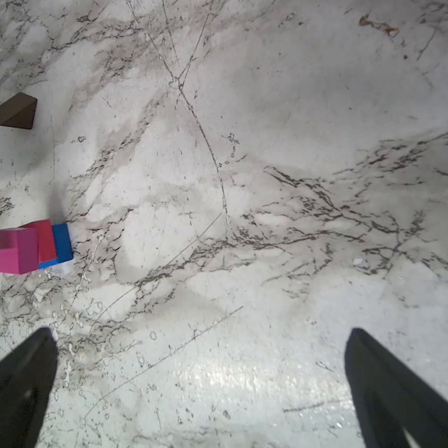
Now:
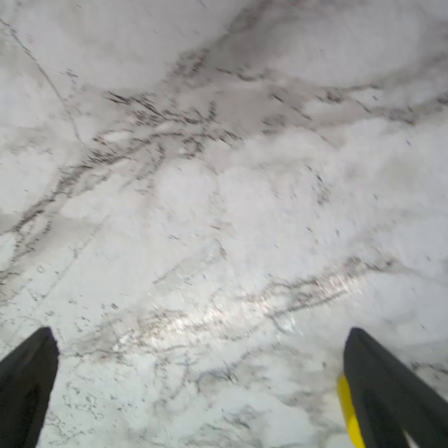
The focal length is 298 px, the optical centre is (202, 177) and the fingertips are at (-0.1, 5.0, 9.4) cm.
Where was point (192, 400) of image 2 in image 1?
out of view
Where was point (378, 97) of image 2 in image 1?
out of view
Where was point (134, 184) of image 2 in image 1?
[282, 282]
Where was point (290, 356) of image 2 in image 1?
out of view
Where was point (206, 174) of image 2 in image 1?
[389, 302]
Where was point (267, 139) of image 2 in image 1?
out of view
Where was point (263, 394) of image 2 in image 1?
out of view
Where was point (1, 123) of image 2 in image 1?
[148, 173]
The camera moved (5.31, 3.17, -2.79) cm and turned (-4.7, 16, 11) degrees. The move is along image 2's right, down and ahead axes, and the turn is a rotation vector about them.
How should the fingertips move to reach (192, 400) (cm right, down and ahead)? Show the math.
In image 1: out of view, so can't triangulate
Estimated depth ≈ 22.4 cm
Right of the camera ≈ -0.7 cm
Down from the camera ≈ 15.8 cm
Offset = (right, down, depth) - fingertips = (-0.7, 15.8, 22.4) - (-0.1, 5.0, 9.4) = (-0.6, 10.8, 13.0) cm
Between the fingers? no
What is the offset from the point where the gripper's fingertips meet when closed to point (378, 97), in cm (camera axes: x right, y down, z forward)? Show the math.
In image 1: out of view, so can't triangulate
Estimated depth ≈ 17.2 cm
Right of the camera ≈ 10.2 cm
Down from the camera ≈ -4.3 cm
Offset = (right, down, depth) - fingertips = (10.2, -4.3, 17.2) - (-0.1, 5.0, 9.4) = (10.3, -9.3, 7.8) cm
Between the fingers? no
